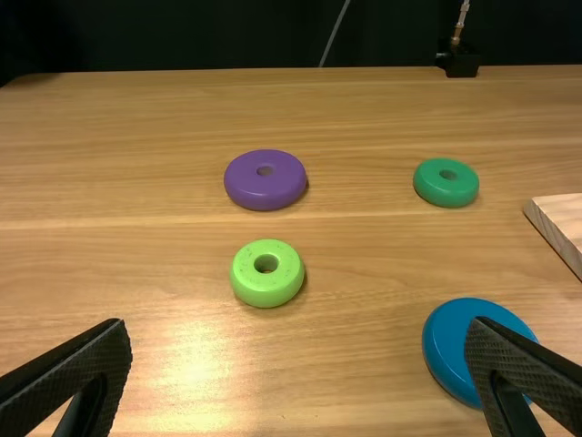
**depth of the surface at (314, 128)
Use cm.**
42.6

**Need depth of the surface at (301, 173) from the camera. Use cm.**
32.8

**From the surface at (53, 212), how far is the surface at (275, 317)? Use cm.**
22.9

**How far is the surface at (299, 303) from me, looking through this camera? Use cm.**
24.7

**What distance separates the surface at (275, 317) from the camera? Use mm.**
239

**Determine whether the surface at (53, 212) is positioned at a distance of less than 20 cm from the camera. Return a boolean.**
False

